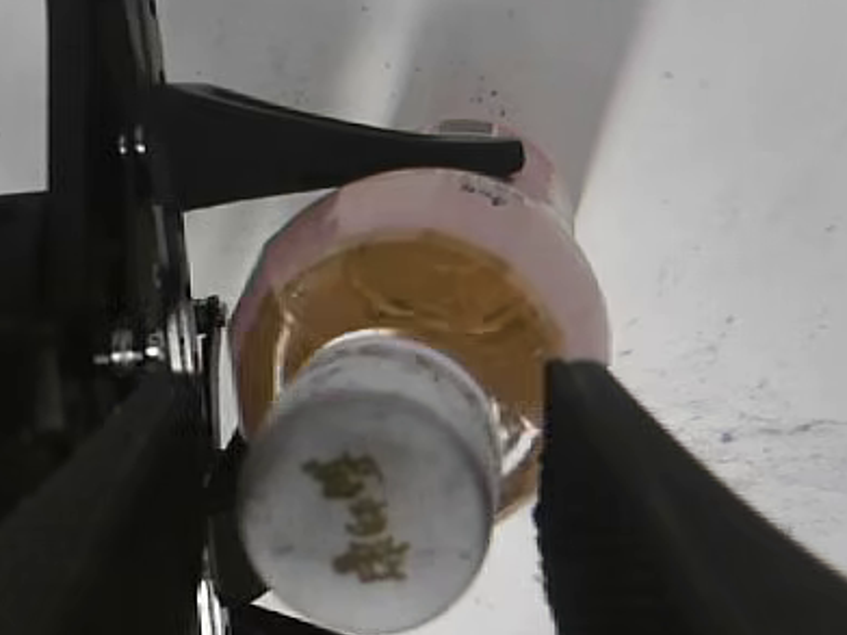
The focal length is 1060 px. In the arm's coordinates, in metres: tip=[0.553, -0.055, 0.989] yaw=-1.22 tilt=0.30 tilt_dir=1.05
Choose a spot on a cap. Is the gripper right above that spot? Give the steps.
Cap: pixel (369, 493)
Going straight down, the gripper lands at: (374, 444)
Offset right in the picture ≈ 0.001 m
Offset up in the picture ≈ -0.003 m
Picture right, in the arm's axes = (cos(yaw), sin(yaw)) = (cos(-1.22), sin(-1.22)) = (0.344, -0.939)
Picture up, in the arm's axes = (-sin(yaw), cos(yaw)) = (0.939, 0.344)
Move = offset right * picture right + offset up * picture up = 0.001 * (0.344, -0.939) + (-0.003) * (0.939, 0.344) = (-0.002, -0.002) m
Target = tip + move = (0.553, -0.055) + (-0.002, -0.002) = (0.551, -0.057) m
Length of the move = sqrt((-0.002)^2 + (-0.002)^2) = 0.003 m
Lined up (within 0.02 m)? 0.003 < 0.02, so yes
